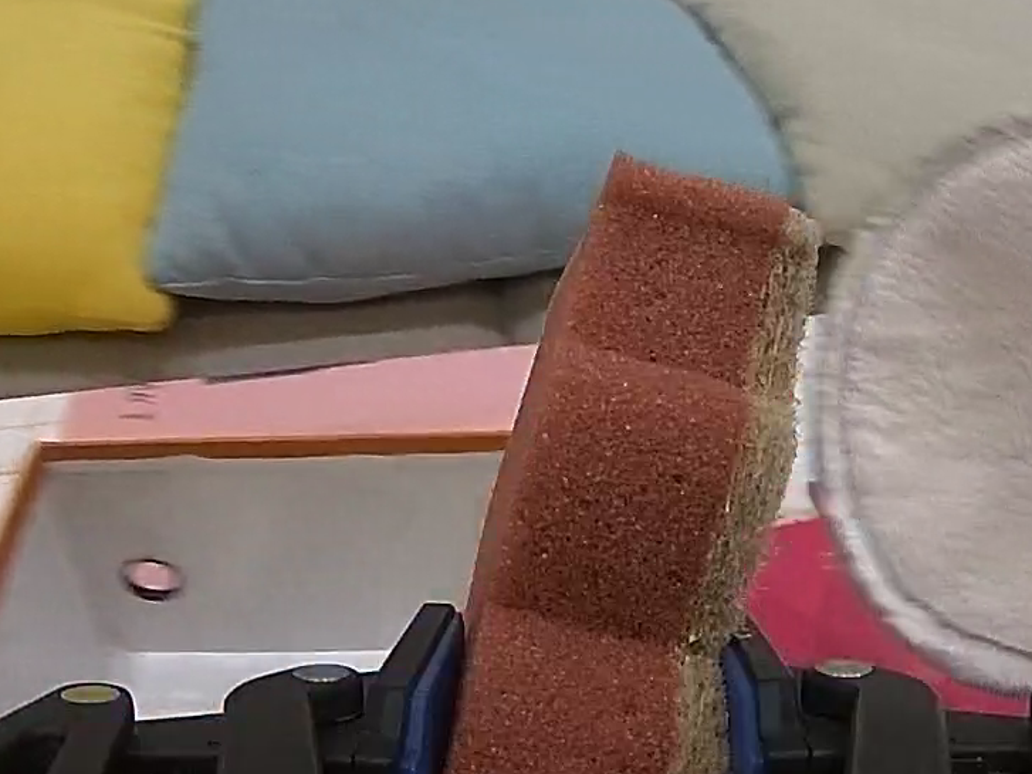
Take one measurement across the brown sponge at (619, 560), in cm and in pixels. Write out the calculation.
Actual span ≈ 3.2 cm
Edges: (485, 528), (740, 590)
Span in the image = sqrt((740 - 485)^2 + (590 - 528)^2) = 262 px
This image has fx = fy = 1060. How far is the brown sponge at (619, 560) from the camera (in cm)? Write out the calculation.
Distance from the camera = focal length * actual span / span in the image = 1060 * 3.2 / 262 = 12.9 cm
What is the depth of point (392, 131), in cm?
63.9
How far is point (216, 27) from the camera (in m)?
0.733
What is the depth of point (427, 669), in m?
0.117
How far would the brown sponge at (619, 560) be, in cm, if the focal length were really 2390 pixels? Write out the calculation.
Distance from the camera = focal length * actual span / span in the image = 2390 * 3.2 / 262 = 29.2 cm
